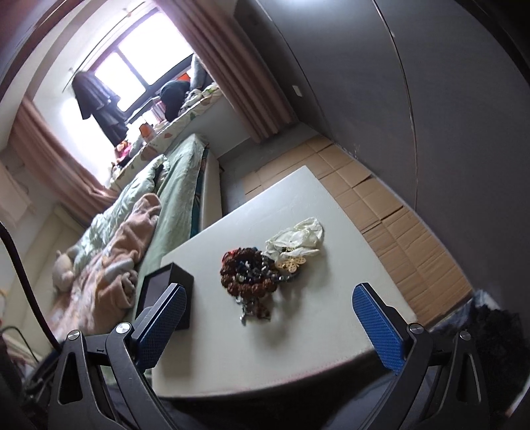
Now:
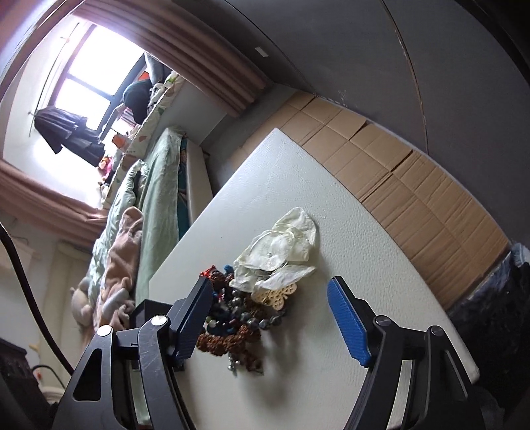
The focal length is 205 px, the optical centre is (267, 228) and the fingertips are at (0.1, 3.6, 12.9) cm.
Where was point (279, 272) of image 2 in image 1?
[297, 249]
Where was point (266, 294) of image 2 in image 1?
[285, 262]
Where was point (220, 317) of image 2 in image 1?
[247, 275]
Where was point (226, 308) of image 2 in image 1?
[251, 272]
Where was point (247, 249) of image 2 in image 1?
[274, 236]
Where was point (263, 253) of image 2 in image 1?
[285, 240]
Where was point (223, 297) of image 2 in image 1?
[249, 265]
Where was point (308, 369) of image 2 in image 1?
[306, 312]
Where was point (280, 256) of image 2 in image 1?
[298, 241]
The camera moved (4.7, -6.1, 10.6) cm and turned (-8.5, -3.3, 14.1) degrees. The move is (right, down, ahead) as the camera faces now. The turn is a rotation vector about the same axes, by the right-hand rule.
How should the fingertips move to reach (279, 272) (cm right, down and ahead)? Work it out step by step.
Match in image 1: (297, 249)
Lens distortion: small
Without the rotation = (297, 249) rotated by (8.5, 3.3, -14.1) degrees = (310, 209)
Shift in y = 209 − 272 = -63 px
Pixels from centre = 209 − 228 = -19 px
Depth = (focal length × move down − pixels from centre × move ahead) / shift = (205 × (-6.1) − (-19) × 10.6) / (-63) = (-1250.5 − (-201.4)) / (-63) = -1049.1 / (-63) = 16.7 cm
Right of the camera = (x − centre x) × depth / focal length = (279 − 267) × 16.7 / 205 = 1.0 cm
Down from the camera = (y − centre y) × depth / focal length = (272 − 228) × 16.7 / 205 = 3.6 cm
From the fingertips = (right, down, depth) − fingertips = (1.0, 3.6, 16.7) − (0.1, 3.6, 12.9) = (0.9, 0.0, 3.8) cm
Is that point where the fingertips would close? no
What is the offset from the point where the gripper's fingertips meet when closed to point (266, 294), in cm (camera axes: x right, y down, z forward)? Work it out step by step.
Match in image 1: (285, 262)
Lens distortion: small
Without the rotation = (285, 262) rotated by (8.5, 3.3, -14.1) degrees = (301, 225)
Shift in y = 225 − 294 = -69 px
Pixels from centre = 225 − 228 = -3 px
Depth = (focal length × move down − pixels from centre × move ahead) / shift = (205 × (-6.1) − (-3) × 10.6) / (-69) = (-1250.5 − (-31.8)) / (-69) = -1218.7 / (-69) = 17.7 cm
Right of the camera ≈ -0.2 cm
Down from the camera ≈ 6.0 cm
From the fingertips = (right, down, depth) − fingertips = (-0.2, 6.0, 17.7) − (0.1, 3.6, 12.9) = (-0.3, 2.4, 4.8) cm
Is that point where the fingertips would close? no
